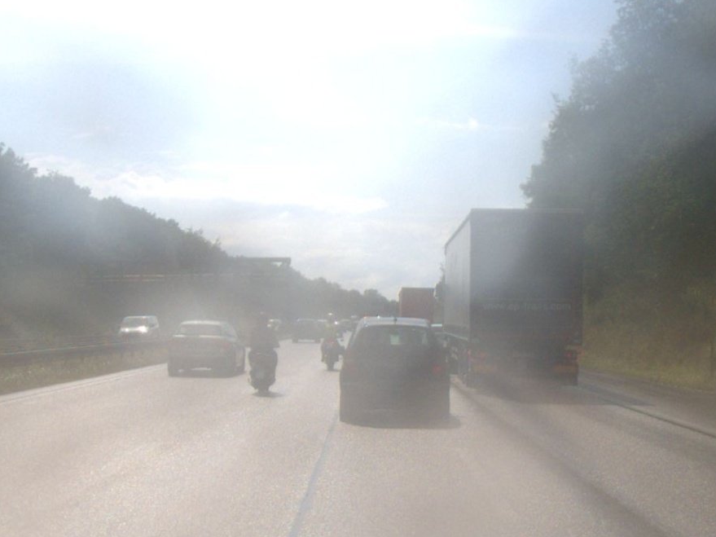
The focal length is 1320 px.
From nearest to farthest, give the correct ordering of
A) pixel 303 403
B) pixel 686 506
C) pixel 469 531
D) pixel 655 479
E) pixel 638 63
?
pixel 469 531 → pixel 686 506 → pixel 655 479 → pixel 303 403 → pixel 638 63

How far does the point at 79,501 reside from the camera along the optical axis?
11.0 meters

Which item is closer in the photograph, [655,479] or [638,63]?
[655,479]

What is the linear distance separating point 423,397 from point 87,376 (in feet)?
54.5

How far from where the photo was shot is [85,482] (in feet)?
40.5

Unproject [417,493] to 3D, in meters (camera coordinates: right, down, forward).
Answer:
(0.55, 1.97, 12.06)

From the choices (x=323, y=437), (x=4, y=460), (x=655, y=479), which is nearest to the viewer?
(x=655, y=479)

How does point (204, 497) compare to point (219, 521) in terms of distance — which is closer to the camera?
point (219, 521)

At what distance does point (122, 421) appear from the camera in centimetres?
1996

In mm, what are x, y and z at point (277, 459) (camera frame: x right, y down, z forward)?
(-900, 2027, 14596)

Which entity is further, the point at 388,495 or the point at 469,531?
the point at 388,495

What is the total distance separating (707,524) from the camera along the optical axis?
9948mm

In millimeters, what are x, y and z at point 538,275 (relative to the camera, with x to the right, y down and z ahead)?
(4037, 147, 29384)

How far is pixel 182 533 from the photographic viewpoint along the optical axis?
9.51 meters

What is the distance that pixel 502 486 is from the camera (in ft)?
40.4

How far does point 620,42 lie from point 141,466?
177 ft

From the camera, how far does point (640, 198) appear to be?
52216mm

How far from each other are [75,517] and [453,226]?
1980cm

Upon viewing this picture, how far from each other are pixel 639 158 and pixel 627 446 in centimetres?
3837

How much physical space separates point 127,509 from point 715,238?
51.3m

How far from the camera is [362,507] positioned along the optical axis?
35.8 feet

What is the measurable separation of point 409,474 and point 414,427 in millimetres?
6761

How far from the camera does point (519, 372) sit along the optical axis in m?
29.4
